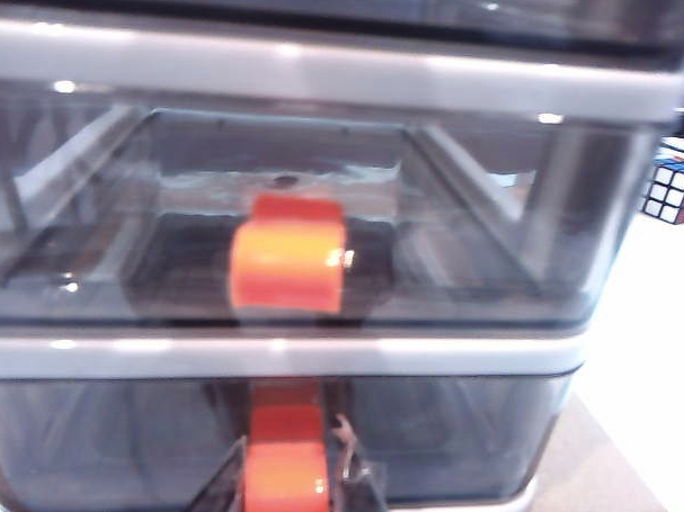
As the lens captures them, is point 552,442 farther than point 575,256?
Yes

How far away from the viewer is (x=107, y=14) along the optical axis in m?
0.068

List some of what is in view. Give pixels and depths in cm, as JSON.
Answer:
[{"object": "lowest red handle", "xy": [286, 483], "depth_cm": 9.4}]

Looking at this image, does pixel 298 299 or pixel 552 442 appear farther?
pixel 552 442

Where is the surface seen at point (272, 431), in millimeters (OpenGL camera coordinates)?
(-14, -35, -103)

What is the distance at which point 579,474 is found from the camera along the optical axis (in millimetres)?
145

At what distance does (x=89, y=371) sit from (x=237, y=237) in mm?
38

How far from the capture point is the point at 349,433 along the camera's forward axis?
10.6 cm

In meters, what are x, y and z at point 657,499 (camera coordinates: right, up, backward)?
(0.087, -0.067, -0.140)

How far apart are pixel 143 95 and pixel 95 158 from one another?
1.3 cm

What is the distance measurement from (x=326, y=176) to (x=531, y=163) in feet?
0.113

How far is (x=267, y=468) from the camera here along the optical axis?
0.319 ft

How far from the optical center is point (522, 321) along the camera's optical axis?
102 mm

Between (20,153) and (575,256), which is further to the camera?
(575,256)

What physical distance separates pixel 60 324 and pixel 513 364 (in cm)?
8.3

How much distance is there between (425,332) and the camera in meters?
0.098

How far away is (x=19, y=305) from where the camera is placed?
0.276ft

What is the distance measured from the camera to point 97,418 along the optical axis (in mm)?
98
